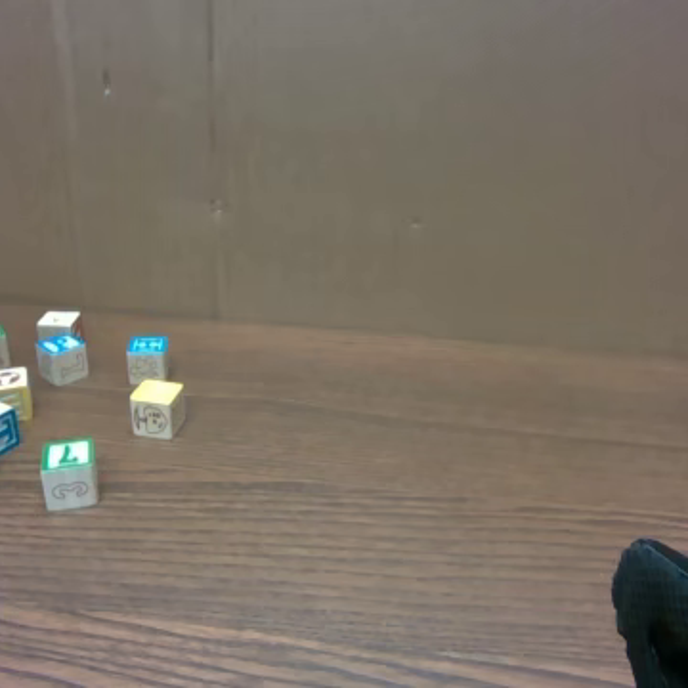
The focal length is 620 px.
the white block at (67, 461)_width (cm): 3
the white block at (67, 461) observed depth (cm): 37
